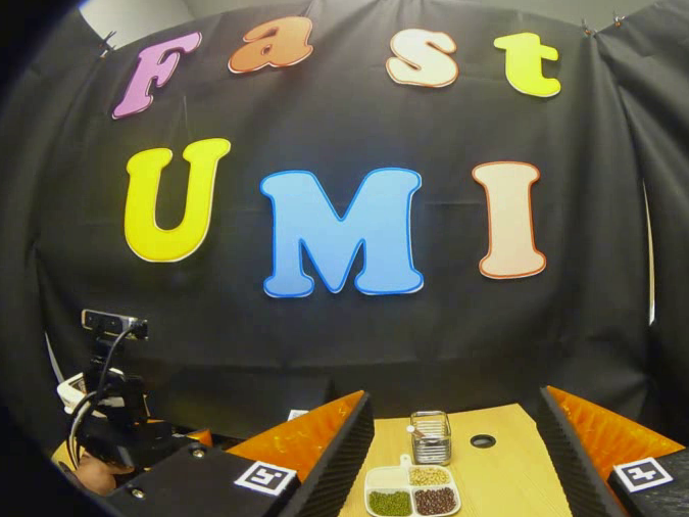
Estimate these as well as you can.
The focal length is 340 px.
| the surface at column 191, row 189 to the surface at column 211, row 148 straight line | 122 millimetres |
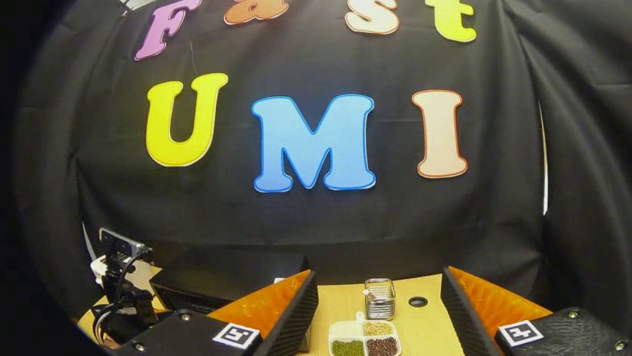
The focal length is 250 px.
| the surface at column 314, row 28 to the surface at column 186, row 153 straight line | 637 millimetres |
